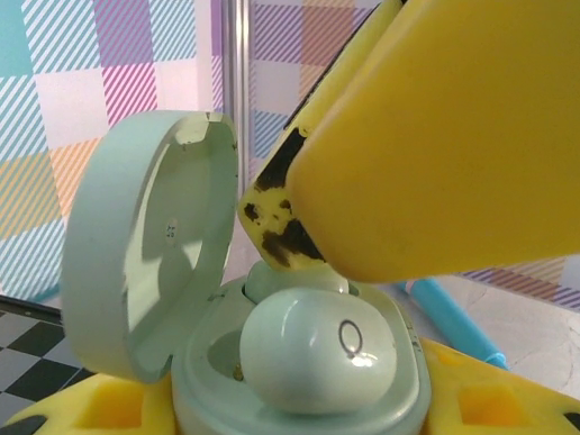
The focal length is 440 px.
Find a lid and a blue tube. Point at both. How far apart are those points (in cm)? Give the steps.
Lid: at (150, 281), depth ≈ 6.5 cm
Blue tube: at (464, 335), depth ≈ 45.7 cm
Gap across the image ≈ 23.2 cm
Depth gap = 45.7 - 6.5 = 39.2 cm
Total distance = √(gap across the image² + depth gap²) = √(23.2² + 39.2²) = 45.6 cm
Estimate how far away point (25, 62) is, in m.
0.480
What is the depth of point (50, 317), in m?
0.432
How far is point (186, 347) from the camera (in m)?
0.065
